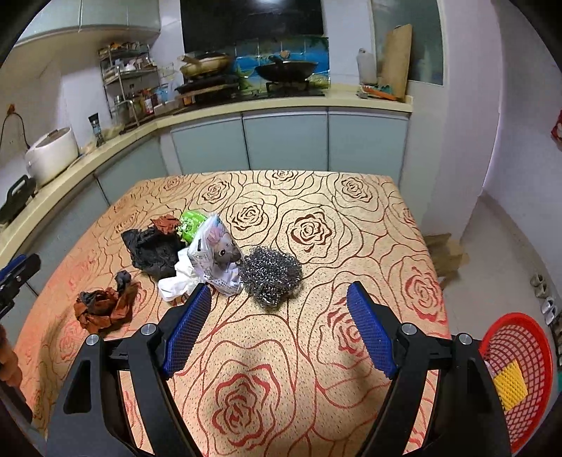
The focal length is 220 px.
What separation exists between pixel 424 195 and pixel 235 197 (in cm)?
77.0

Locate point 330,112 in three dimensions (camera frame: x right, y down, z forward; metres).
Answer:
(0.210, -0.488, 0.779)

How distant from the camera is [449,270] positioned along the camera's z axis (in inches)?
29.07

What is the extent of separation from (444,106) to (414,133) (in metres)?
0.251

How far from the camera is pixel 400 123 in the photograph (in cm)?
76.0

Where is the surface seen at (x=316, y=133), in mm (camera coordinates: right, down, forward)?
(155, -412, 845)

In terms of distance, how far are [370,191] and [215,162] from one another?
2.632 feet

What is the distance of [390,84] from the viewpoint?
2.437 ft

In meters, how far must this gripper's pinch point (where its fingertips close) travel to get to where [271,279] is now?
0.061

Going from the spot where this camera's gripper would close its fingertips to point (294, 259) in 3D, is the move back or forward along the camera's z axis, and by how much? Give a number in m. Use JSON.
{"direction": "forward", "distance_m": 0.089}

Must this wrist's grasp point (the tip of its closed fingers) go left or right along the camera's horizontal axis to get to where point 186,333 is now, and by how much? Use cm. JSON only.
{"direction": "left", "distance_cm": 4.1}

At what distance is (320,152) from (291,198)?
63.6cm

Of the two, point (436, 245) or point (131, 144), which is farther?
point (436, 245)

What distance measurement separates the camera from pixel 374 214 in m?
0.305

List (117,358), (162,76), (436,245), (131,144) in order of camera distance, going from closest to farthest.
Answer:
(117,358) < (131,144) < (436,245) < (162,76)

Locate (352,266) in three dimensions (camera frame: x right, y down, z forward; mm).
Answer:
(83, 41, 235)

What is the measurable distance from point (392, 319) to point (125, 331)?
26.2 cm

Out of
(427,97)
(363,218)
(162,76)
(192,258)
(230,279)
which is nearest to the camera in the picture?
(192,258)

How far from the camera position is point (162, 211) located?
0.367 m

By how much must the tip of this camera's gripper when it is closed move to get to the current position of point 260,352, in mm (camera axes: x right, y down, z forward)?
(-18, 72, 42)

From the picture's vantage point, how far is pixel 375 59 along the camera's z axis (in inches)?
35.56

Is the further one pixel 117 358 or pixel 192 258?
pixel 192 258

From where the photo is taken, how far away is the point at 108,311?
179 mm

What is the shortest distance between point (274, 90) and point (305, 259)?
1056 millimetres

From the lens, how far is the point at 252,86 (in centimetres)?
116.8

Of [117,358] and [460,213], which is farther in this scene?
[460,213]

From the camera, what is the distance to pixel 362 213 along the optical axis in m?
0.310
